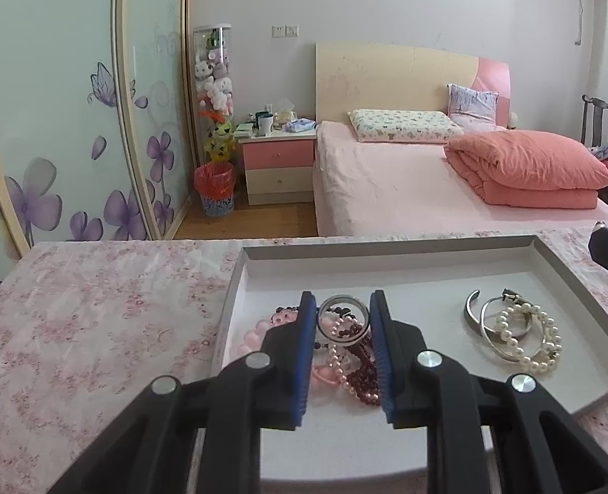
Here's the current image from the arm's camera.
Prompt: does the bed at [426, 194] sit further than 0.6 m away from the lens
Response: yes

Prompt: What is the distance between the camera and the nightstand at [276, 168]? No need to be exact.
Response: 1.9 m

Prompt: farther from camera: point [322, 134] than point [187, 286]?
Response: yes

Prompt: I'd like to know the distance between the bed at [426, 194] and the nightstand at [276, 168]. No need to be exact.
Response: 1.0 m

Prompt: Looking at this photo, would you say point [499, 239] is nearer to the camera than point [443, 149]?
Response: yes

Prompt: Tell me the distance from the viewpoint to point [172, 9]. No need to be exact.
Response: 1.4 m

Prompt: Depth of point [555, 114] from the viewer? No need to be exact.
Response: 1.9 m

